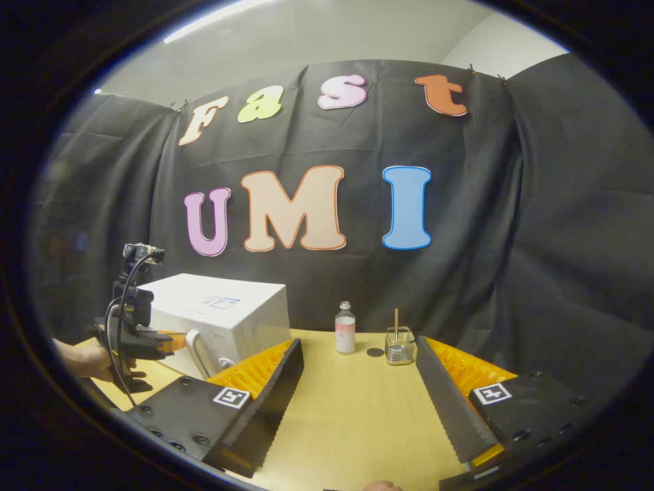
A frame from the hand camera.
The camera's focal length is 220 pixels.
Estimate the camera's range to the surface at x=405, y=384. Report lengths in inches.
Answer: The estimated depth of the surface at x=405, y=384 from the camera is 17.0in.
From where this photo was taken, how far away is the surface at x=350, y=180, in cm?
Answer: The camera sees the surface at x=350, y=180 at a depth of 70.7cm.
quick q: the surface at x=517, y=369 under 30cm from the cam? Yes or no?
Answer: No.
